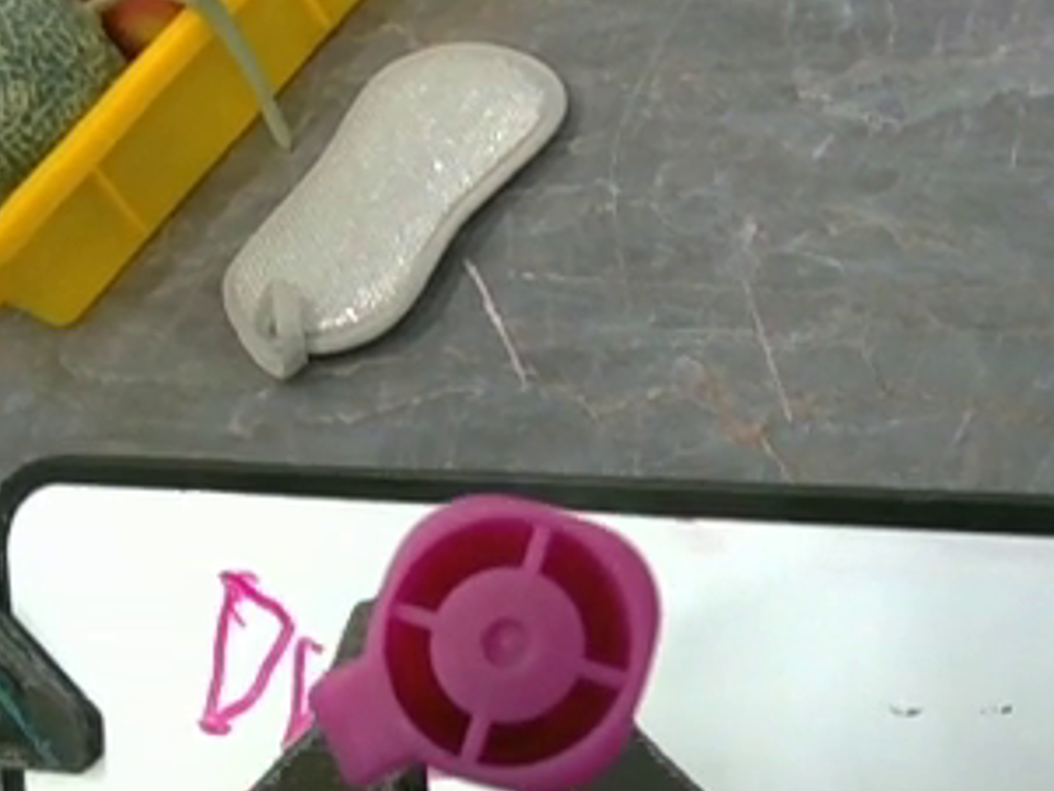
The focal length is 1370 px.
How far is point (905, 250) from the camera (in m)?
0.424
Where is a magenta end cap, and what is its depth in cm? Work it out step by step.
Position in the image: (509, 645)
Opposite edges: (365, 640), (655, 653)
Size in pixels = sqrt((655 - 365)^2 + (653 - 640)^2) = 290 px
True size ≈ 1.7 cm
Depth = focal length * true size / size in pixels = 1370 * 1.7 / 290 = 8.0 cm
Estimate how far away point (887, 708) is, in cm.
20.3
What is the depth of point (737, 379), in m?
0.420
